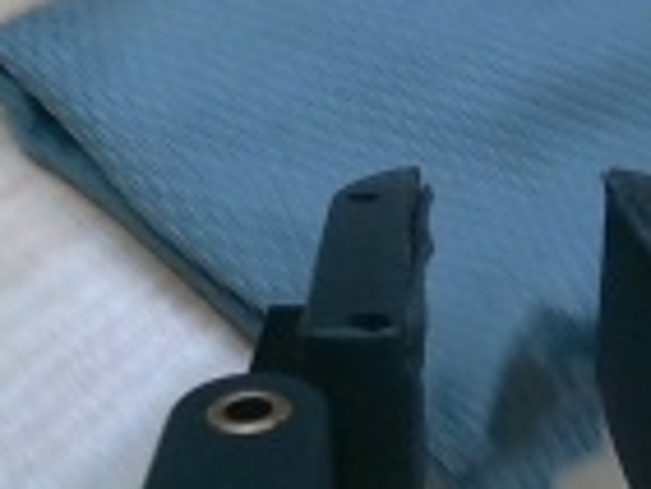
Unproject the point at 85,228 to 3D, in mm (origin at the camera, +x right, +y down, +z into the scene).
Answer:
(-37, -3, 161)

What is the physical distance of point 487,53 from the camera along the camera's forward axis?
0.181 m

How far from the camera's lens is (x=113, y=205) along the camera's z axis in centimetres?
16.2

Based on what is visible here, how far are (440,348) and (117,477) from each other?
0.157ft

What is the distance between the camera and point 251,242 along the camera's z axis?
0.156 metres

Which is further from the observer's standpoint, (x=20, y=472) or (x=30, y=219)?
(x=30, y=219)

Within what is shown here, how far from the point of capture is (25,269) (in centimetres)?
15.6

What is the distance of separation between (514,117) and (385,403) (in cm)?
11.2

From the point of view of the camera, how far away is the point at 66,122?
166 millimetres

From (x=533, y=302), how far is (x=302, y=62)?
2.31 inches

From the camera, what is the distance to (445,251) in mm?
160

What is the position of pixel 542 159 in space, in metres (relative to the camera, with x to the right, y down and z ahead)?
(0.038, -0.015, 0.173)

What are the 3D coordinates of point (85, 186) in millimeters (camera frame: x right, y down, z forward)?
(-38, -9, 164)

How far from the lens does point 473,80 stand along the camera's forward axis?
0.177 m

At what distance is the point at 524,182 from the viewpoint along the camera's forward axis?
17.0 cm

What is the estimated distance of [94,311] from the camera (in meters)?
0.153

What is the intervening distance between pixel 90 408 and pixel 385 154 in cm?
6.3

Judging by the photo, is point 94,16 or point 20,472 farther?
point 94,16
